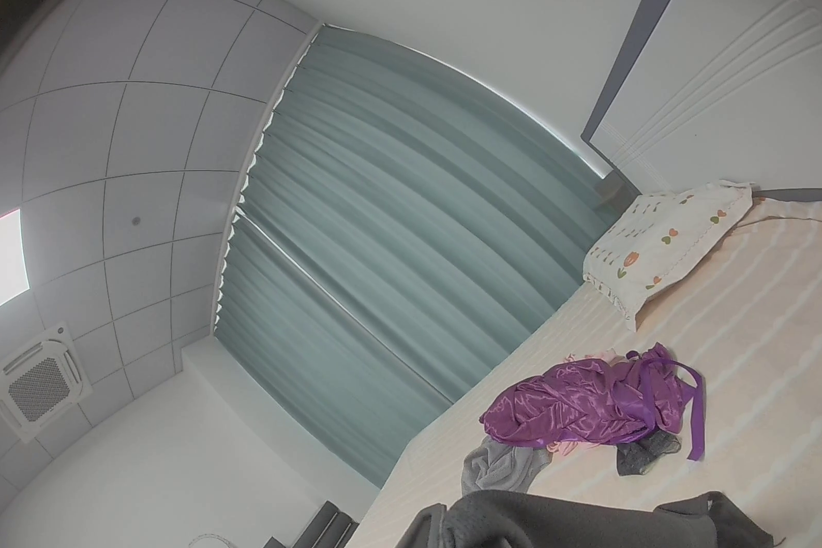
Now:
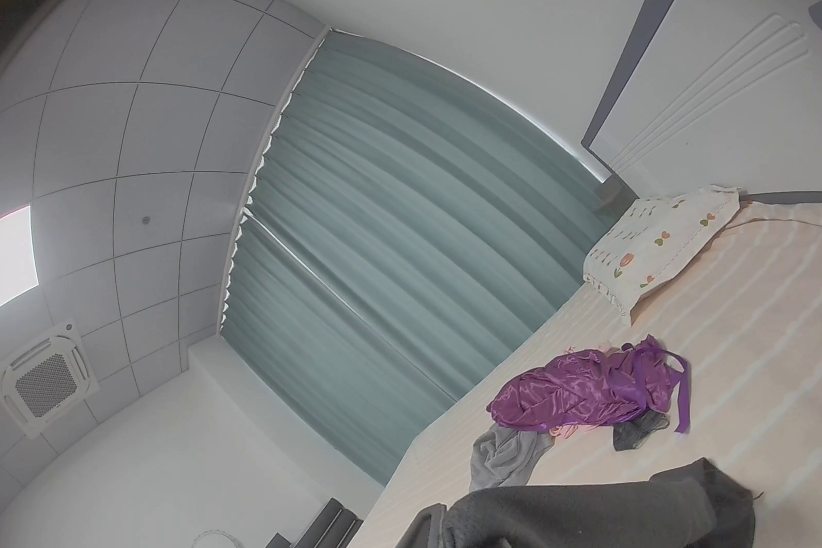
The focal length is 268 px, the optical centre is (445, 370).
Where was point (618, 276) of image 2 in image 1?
[622, 277]
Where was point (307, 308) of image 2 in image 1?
[300, 309]
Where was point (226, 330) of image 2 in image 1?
[220, 331]
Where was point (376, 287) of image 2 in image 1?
[370, 287]
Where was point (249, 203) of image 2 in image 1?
[241, 202]
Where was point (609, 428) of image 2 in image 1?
[613, 448]
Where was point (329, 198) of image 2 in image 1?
[321, 196]
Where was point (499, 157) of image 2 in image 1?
[496, 152]
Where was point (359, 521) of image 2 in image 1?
[355, 525]
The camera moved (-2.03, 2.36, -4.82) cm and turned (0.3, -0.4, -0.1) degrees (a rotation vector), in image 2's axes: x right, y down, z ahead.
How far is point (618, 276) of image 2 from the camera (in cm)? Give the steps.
Match in image 1: (622, 277)
Lens distortion: too large to triangulate
Depth by eye ≈ 61.4 cm
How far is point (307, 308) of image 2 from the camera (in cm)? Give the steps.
Match in image 1: (300, 309)
Lens distortion: too large to triangulate
Depth by eye ≈ 209.9 cm
